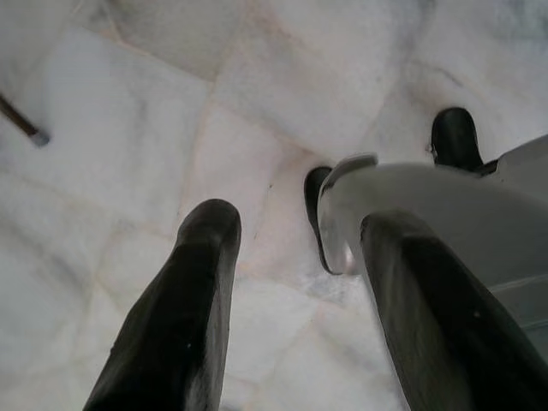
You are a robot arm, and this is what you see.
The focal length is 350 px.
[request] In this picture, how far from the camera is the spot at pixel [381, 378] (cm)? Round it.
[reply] 70 cm
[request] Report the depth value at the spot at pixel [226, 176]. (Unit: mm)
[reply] 608 mm
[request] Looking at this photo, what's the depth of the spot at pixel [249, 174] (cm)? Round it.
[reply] 61 cm
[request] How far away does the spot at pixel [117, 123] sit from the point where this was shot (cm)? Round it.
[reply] 59 cm
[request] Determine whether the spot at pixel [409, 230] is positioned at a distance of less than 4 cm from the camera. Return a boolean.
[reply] false
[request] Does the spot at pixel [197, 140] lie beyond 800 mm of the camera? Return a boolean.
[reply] false
